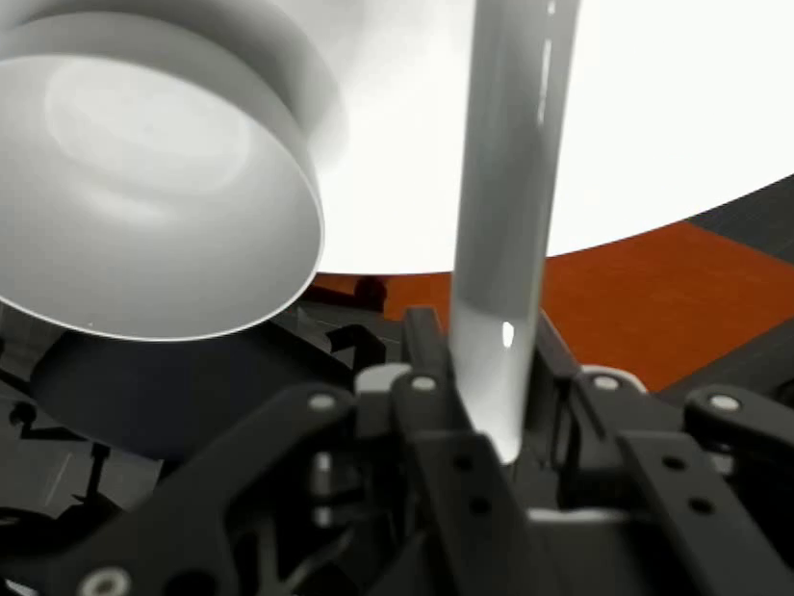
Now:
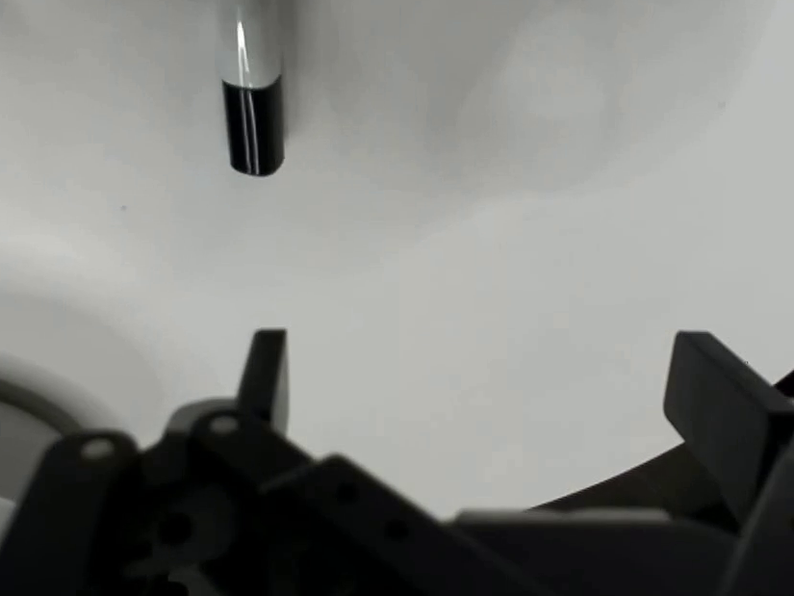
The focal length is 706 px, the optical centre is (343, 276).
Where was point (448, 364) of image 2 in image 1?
out of view
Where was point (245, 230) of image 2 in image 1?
out of view
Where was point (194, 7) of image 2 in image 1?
out of view
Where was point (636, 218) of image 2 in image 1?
out of view
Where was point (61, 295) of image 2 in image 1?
out of view
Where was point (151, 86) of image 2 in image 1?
out of view
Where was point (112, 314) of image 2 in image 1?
out of view
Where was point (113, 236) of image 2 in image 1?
out of view
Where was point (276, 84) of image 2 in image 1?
out of view
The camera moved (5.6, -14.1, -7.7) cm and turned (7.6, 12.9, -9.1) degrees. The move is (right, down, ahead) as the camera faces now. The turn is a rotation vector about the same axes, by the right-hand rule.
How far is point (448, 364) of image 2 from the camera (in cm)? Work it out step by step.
In image 1: out of view, so can't triangulate
Depth: about 36.0 cm
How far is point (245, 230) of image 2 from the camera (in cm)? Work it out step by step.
In image 1: out of view, so can't triangulate
Depth: about 29.0 cm
